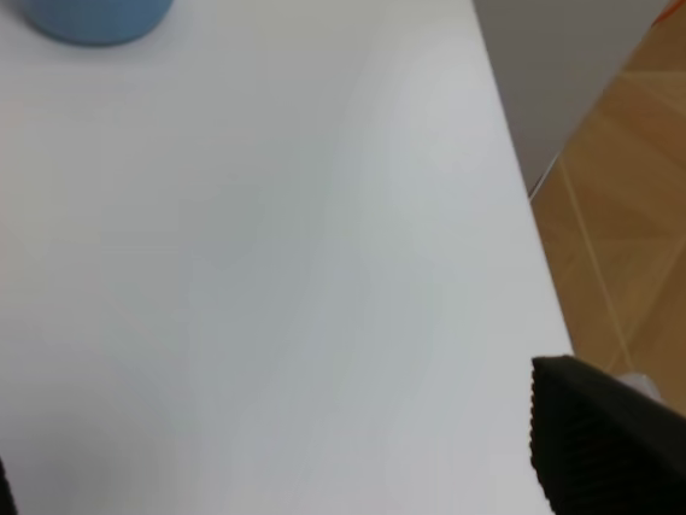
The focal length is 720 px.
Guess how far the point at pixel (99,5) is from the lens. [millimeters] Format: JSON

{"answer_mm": 425}

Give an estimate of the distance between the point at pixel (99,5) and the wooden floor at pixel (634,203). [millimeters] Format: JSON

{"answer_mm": 1228}

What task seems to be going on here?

Unclear; nothing is being gripped

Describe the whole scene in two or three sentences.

A plain white surface fills most of the view, with the lower part of a rounded blue object cut off at the top left. Dark gripper parts show at the bottom corners. To the right, past the edge of the surface, there is a grey area and a brown wooden floor.

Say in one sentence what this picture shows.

A mostly empty white surface is seen from above, with part of a rounded blue object at the top left and a wooden floor to the right.

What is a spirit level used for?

It is used to check whether a surface is level or upright.

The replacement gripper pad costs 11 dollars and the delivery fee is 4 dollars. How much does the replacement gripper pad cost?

11 dollars

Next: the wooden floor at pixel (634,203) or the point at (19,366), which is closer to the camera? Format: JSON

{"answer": "point at (19,366)"}

